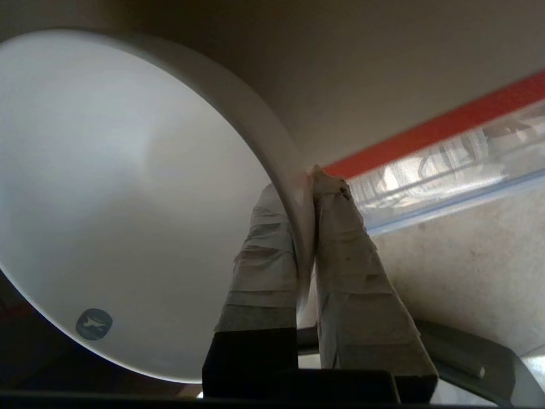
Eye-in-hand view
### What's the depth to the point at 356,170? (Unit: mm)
156 mm

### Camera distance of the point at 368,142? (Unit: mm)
149 mm

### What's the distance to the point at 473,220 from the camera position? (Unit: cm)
59.4 cm

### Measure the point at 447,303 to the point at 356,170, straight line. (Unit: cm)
60.0 cm

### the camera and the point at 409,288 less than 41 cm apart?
no

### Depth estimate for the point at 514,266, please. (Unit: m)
0.583 m

